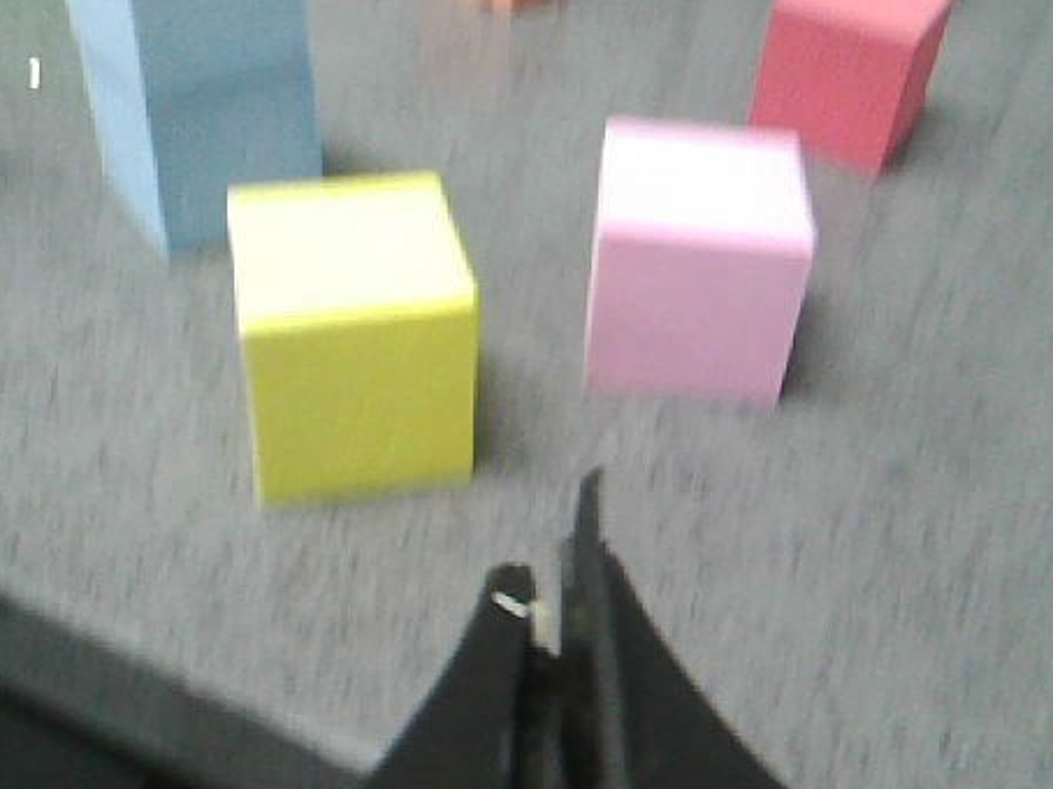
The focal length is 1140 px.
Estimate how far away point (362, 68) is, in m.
0.534
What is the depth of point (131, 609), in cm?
29.0
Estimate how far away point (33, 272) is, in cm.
39.4
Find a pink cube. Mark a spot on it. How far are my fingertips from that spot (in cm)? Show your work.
Where the fingertips would meet: at (565, 648), depth ≈ 11.7 cm
Pink cube: at (706, 228), depth ≈ 33.1 cm
Forward = object depth - fingertip depth = 33.1 - 11.7 = 21.4 cm
Right of the fingertips ≈ 4.6 cm
Down from the fingertips ≈ -6.3 cm
Distance = √(forward² + right² + down²) = √(21.4² + 4.6² + (-6.3)²) = 22.8 cm
